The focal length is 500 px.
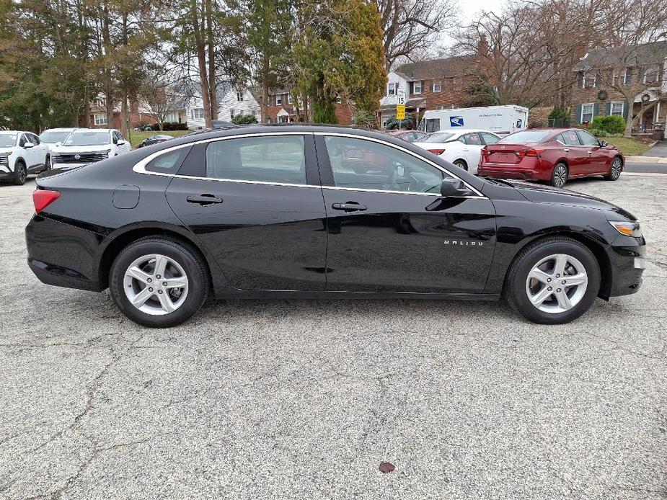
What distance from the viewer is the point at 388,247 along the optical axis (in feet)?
12.5

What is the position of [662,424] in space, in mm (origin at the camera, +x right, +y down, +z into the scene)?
(1748, 929, 2680)

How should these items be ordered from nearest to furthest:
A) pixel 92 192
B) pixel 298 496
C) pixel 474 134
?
pixel 298 496 < pixel 92 192 < pixel 474 134

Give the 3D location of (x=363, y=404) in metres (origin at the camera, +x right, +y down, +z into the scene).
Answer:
(0.17, 0.88, 2.88)

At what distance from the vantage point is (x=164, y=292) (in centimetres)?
385

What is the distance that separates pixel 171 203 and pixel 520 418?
2759 millimetres

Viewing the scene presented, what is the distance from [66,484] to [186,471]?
0.51 meters

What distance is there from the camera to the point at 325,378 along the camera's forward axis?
125 inches

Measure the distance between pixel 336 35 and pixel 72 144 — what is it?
470 inches

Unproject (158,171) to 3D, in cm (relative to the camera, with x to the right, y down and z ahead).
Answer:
(-134, -61, 388)

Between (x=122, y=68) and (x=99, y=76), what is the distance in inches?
53.8

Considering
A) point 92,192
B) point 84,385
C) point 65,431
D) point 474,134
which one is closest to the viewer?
point 65,431

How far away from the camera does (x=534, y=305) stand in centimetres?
393

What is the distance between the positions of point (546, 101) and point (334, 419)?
48800 mm

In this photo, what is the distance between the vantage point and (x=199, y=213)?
149 inches

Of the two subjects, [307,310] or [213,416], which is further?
[307,310]

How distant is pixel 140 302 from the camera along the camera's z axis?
3.85 metres

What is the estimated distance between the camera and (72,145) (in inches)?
632

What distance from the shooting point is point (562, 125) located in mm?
37188

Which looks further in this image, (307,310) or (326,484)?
(307,310)

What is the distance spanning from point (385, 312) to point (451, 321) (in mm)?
555

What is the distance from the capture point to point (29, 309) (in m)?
4.39
